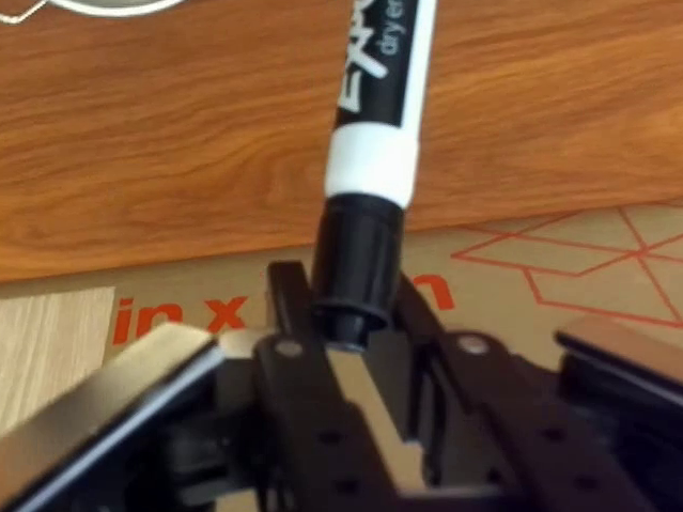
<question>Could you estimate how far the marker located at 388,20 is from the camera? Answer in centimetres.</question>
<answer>16.2 cm</answer>
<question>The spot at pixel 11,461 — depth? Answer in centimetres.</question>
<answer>9.5 cm</answer>
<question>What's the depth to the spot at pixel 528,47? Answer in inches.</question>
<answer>13.5 in</answer>
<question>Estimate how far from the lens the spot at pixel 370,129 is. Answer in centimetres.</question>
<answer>15.8 cm</answer>
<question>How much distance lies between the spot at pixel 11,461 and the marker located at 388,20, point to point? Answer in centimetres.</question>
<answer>11.2 cm</answer>
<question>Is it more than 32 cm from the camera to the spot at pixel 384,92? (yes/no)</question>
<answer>no</answer>
